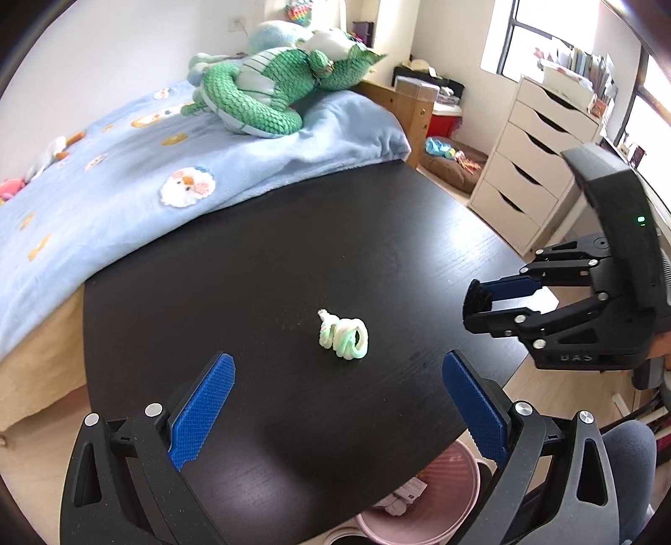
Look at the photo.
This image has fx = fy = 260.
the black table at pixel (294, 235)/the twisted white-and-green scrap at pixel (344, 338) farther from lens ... The black table
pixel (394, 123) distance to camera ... 16.2 inches
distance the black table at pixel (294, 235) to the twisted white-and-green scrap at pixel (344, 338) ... 6.1 inches
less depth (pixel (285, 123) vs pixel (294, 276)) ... Pixel (294, 276)
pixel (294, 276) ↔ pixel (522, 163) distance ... 38.5 inches
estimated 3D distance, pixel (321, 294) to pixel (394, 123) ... 14.5 inches
